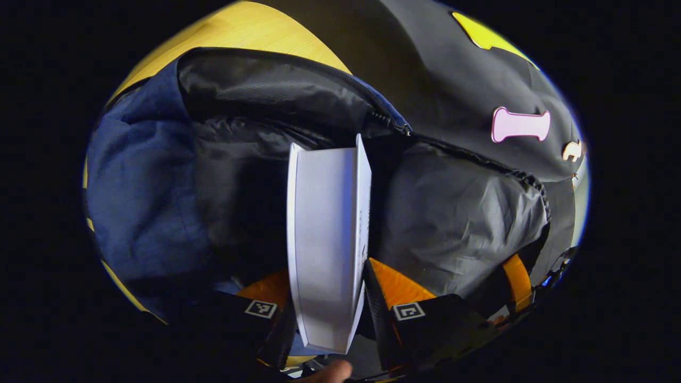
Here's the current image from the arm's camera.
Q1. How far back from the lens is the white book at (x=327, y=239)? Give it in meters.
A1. Roughly 0.077 meters.

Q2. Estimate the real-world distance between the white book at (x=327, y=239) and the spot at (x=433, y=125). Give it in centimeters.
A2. Roughly 55.0 centimeters.

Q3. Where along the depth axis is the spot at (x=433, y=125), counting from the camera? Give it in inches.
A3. Roughly 17.4 inches.

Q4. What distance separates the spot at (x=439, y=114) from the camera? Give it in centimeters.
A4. Roughly 37.9 centimeters.

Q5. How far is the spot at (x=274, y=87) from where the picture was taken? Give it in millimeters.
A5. Roughly 85 millimeters.

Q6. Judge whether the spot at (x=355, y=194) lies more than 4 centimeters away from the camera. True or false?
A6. True.

